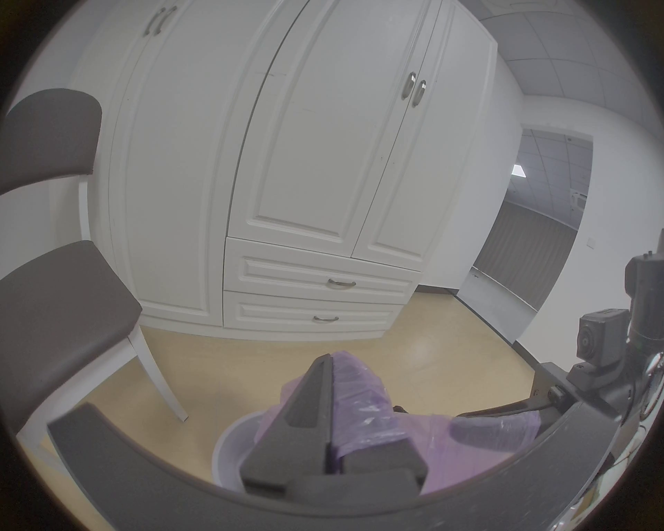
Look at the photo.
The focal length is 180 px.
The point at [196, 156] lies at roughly 0.333 metres from the camera.
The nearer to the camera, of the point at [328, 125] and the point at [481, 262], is the point at [328, 125].
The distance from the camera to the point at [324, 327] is 0.757 metres.
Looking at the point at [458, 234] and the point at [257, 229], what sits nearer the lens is the point at [257, 229].
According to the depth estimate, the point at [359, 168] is 0.477 metres from the camera.
